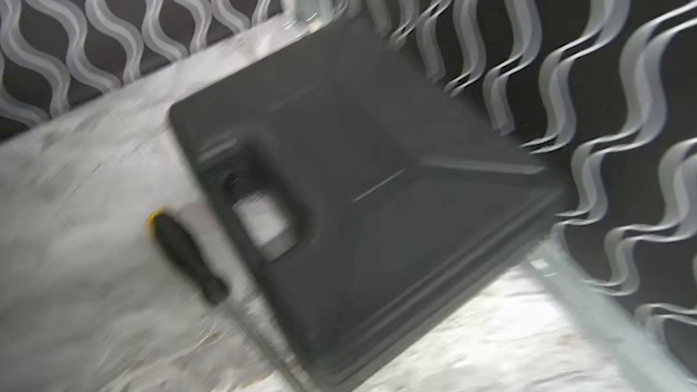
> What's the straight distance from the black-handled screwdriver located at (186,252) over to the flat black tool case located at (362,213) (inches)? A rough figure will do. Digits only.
5
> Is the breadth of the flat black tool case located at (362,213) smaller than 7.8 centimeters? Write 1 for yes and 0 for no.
0
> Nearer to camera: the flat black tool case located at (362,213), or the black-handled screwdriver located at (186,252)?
flat black tool case
